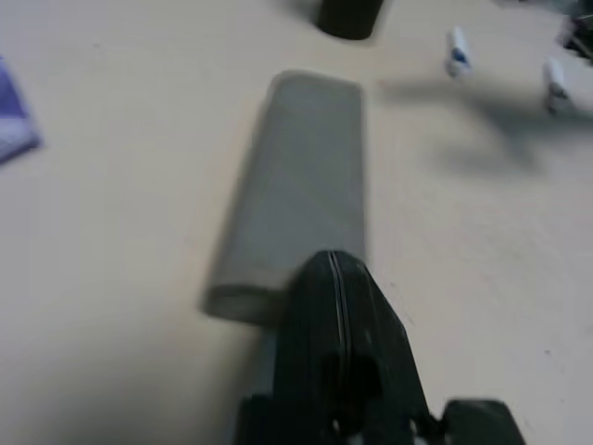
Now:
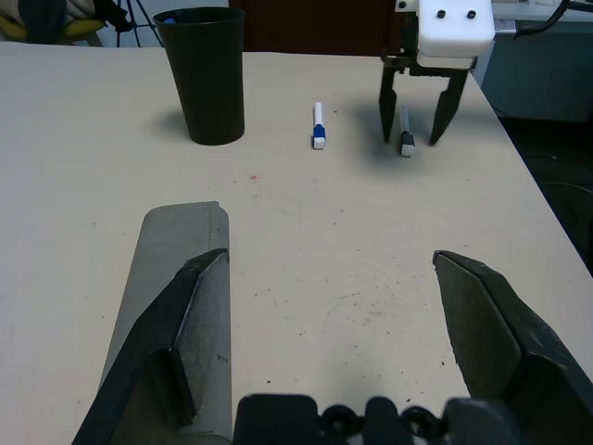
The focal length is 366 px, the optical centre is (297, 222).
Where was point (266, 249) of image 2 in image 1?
[396, 157]
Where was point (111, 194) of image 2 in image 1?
[227, 53]
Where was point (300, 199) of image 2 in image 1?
[434, 119]
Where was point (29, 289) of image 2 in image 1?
[139, 120]
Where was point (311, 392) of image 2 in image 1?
[446, 314]
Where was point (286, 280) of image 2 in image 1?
[419, 194]
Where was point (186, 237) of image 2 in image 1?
[327, 112]
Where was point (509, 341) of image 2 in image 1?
on the gripper
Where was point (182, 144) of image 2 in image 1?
[303, 26]
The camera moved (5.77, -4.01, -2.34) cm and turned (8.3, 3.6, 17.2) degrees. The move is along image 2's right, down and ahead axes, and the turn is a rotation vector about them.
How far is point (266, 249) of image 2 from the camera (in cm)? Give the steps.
Same point in image 1: (396, 157)
Lens distortion: small
With the camera's turn undone = (396, 157) rotated by (-8.3, -3.6, -17.2) degrees = (355, 188)
Shift in x = 355 - 266 = 89 px
Pixels from centre = 355 - 297 = 58 px
Depth = (focal length × move right - pixels from centre × move ahead) / shift = (366 × 5.77 - 58 × (-2.34)) / 89 = (2111.82 - (-135.72)) / 89 = 2247.54 / 89 = 25.3 cm
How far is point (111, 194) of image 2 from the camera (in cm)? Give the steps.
Same point in image 1: (227, 53)
Lens distortion: small
With the camera's turn undone = (227, 53) rotated by (-8.3, -3.6, -17.2) degrees = (169, 141)
Shift in x = 169 - 111 = 58 px
Pixels from centre = 169 - 297 = -128 px
Depth = (focal length × move right - pixels from centre × move ahead) / shift = (366 × 5.77 - (-128) × (-2.34)) / 58 = (2111.82 - 299.52) / 58 = 1812.3 / 58 = 31.2 cm
